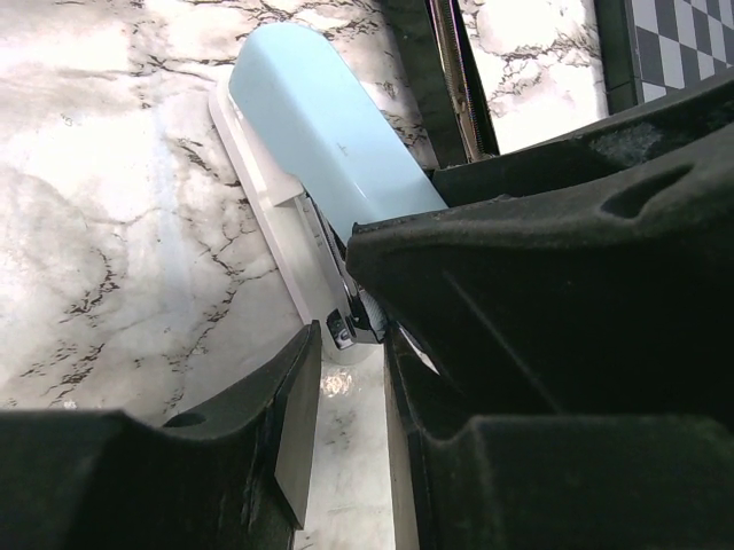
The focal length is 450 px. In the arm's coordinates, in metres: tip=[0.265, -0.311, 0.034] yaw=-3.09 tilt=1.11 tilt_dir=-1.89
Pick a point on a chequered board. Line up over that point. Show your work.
Chequered board: pixel (684, 37)
Where the gripper would land: (350, 337)
Gap right in the image ~ 0.298 m
Gap up in the image ~ 0.224 m
Image right, in the arm's axes = (cos(yaw), sin(yaw)) = (cos(-3.09), sin(-3.09)) = (-0.999, -0.052)
Image up, in the arm's axes = (-sin(yaw), cos(yaw)) = (0.052, -0.999)
Move = gap right * image right + gap up * image up = 0.298 * (-0.999, -0.052) + 0.224 * (0.052, -0.999) = (-0.286, -0.239) m
Goal = tip + move = (0.265, -0.311) + (-0.286, -0.239) = (-0.021, -0.550) m
Length of the move = sqrt((-0.286)**2 + (-0.239)**2) = 0.373 m
Lined up to begin with (within 0.02 m)? 0.373 >= 0.02, so no
